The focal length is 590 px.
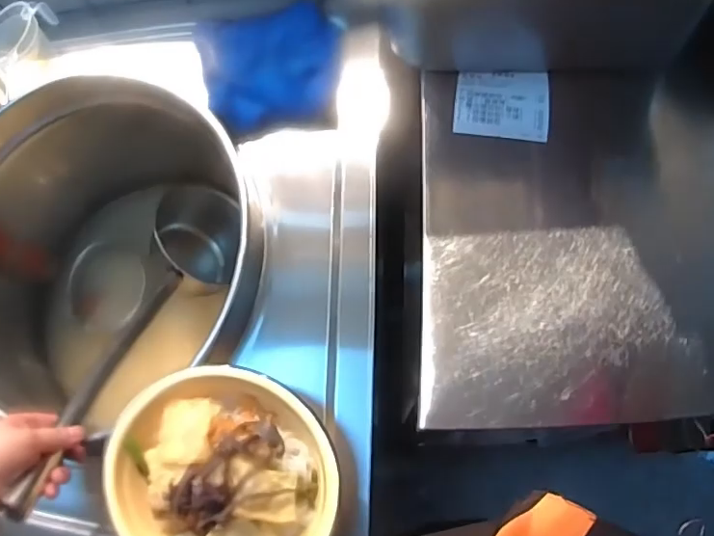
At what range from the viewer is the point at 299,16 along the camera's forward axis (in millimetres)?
630

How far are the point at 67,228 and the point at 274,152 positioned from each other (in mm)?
410

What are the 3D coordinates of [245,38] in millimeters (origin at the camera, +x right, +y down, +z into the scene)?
(-124, -256, 618)

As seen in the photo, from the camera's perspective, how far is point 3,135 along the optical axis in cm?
62.6

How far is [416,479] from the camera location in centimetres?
114.5

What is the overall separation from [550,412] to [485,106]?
24.6 centimetres

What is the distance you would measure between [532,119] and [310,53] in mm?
265

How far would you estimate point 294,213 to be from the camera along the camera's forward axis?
570 mm

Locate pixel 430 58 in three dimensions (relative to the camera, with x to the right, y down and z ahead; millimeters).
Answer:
(63, -175, 472)

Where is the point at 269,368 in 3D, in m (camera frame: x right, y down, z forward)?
(-0.080, 0.094, 0.537)

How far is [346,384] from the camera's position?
0.522 meters

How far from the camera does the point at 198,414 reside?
459 mm

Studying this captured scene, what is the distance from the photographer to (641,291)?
1.355 ft

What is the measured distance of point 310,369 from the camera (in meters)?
0.533

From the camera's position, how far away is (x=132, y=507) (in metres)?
0.462
